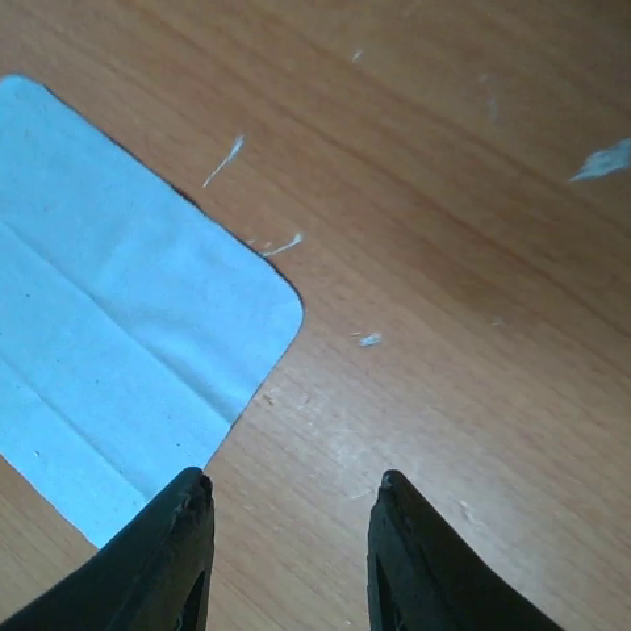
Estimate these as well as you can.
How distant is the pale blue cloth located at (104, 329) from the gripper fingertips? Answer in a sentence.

The distance separating the pale blue cloth from the fingertips is 11.0 centimetres.

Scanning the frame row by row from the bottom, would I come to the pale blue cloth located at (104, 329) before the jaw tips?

No.

